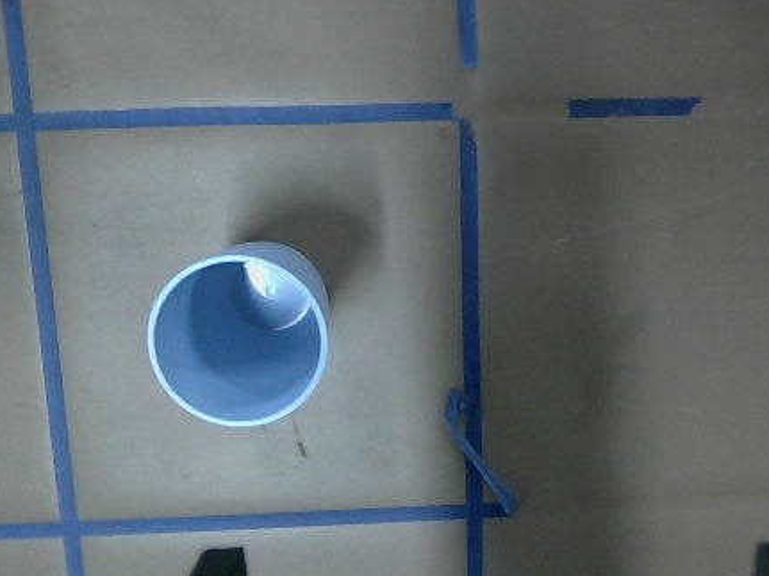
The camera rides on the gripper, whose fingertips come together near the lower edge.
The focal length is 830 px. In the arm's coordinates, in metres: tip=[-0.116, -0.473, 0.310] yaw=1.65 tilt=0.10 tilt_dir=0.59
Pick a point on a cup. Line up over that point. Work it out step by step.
Cup: pixel (239, 325)
Spot straight below the gripper: (436, 254)
Gap right in the picture ≈ -0.111 m
Gap up in the picture ≈ -0.037 m
Picture right, in the arm's axes = (cos(yaw), sin(yaw)) = (cos(1.65), sin(1.65)) = (-0.079, 0.997)
Picture up, in the arm's axes = (-sin(yaw), cos(yaw)) = (-0.997, -0.079)
Move = gap right × picture right + gap up × picture up = -0.111 × (-0.079, 0.997) + (-0.037) × (-0.997, -0.079) = (0.046, -0.108) m
Target = tip + move = (-0.116, -0.473) + (0.046, -0.108) = (-0.070, -0.581) m
Distance to move = √(0.046² + (-0.108)²) = 0.117 m
Already lined up (within 0.02 m)? 0.117 ≥ 0.02, so no
